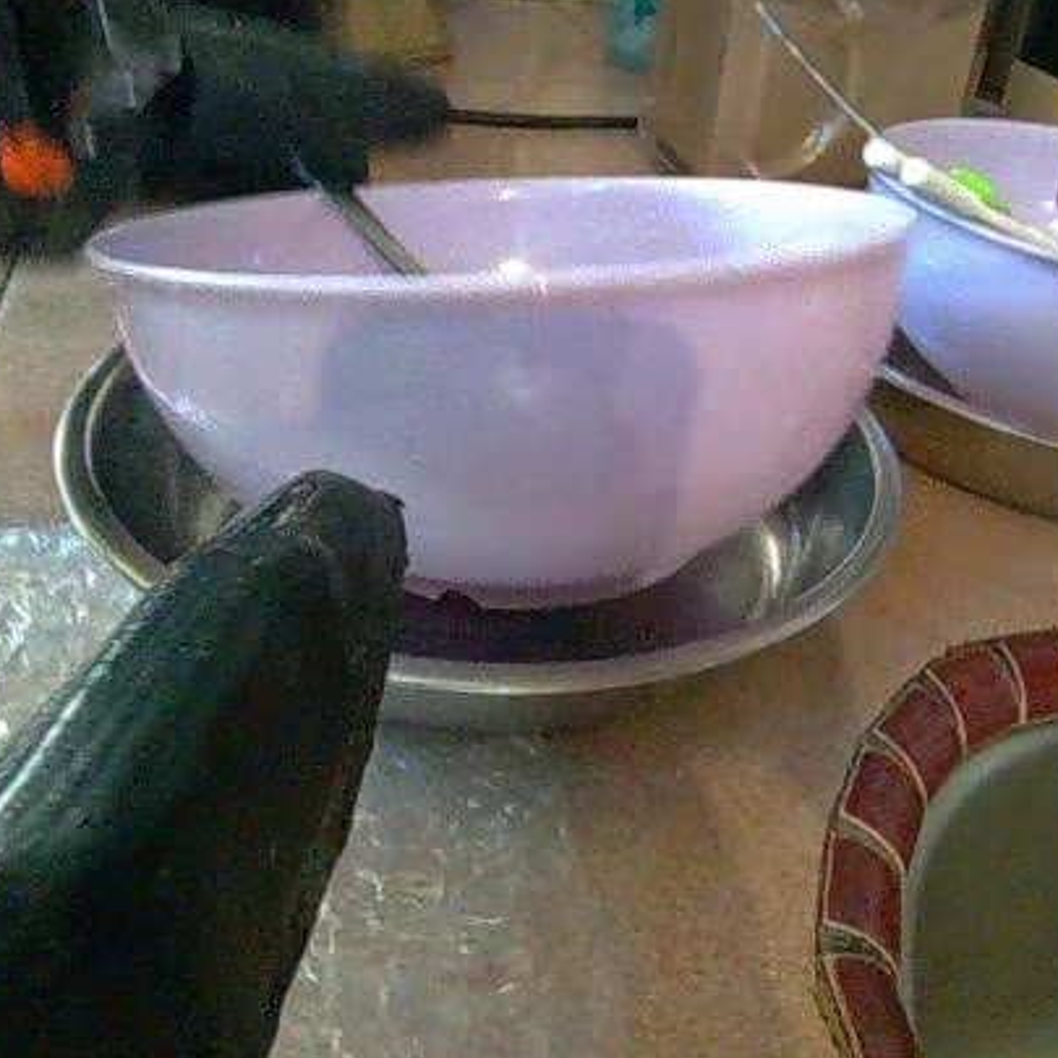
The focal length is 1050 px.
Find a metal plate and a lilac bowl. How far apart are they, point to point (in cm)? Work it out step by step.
Metal plate: at (476, 667), depth ≈ 15.4 cm
Lilac bowl: at (620, 361), depth ≈ 13.5 cm
Difference across the image ≈ 4.9 cm
Depth difference = 15.4 − 13.5 = 1.9 cm
Straight-line distance = √(difference across the image² + depth difference²) = √(4.9² + 1.9²) = 5.3 cm
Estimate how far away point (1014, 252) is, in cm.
24.1
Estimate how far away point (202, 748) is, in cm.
6.0
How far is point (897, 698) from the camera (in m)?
0.20
